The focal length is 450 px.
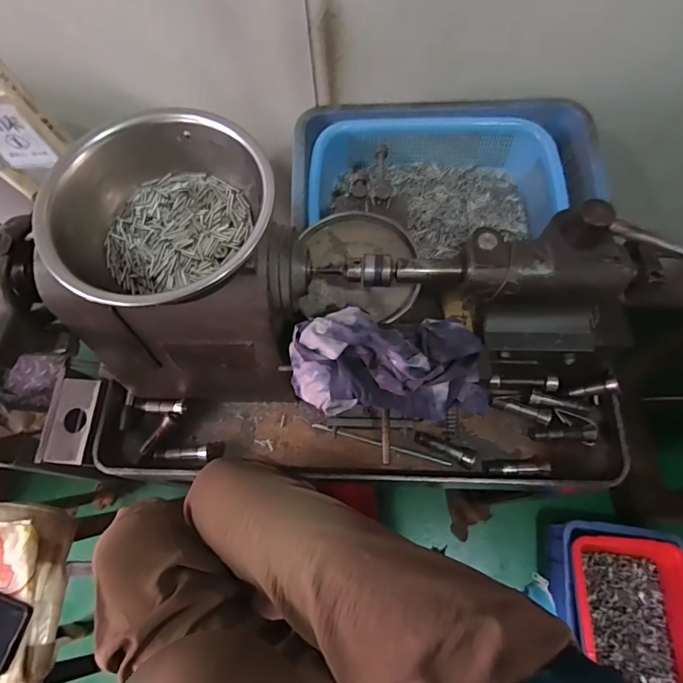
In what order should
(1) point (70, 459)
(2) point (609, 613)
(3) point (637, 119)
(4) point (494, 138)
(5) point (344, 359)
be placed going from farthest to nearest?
(2) point (609, 613)
(3) point (637, 119)
(4) point (494, 138)
(1) point (70, 459)
(5) point (344, 359)

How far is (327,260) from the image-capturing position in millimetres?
525

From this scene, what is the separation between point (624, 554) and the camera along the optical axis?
1073 millimetres

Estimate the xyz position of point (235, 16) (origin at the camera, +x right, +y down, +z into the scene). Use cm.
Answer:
(-15.6, -48.0, 66.7)

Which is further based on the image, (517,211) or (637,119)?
(637,119)

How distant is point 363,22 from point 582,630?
120.4 cm

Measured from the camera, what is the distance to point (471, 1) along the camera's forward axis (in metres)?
0.67

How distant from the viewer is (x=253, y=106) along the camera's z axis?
82.1 cm

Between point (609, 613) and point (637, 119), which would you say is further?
point (609, 613)

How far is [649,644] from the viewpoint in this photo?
973mm

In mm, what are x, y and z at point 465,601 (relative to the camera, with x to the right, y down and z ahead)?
(111, 233, 404)

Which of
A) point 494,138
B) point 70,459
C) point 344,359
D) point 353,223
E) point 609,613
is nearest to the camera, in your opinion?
point 344,359

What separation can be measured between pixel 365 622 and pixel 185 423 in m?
0.35

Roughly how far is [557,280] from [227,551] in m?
0.41

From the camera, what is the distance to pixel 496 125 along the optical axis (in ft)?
2.16

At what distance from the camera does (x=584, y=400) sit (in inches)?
25.04

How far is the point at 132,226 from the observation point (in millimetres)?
404

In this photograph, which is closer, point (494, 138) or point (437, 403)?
point (437, 403)

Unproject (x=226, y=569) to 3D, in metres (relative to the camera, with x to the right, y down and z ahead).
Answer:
(-0.118, 0.233, 0.461)

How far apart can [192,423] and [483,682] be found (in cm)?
44.7

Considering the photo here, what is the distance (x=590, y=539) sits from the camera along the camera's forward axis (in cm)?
103.2

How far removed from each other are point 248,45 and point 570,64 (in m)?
0.51

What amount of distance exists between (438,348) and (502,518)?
3.211ft
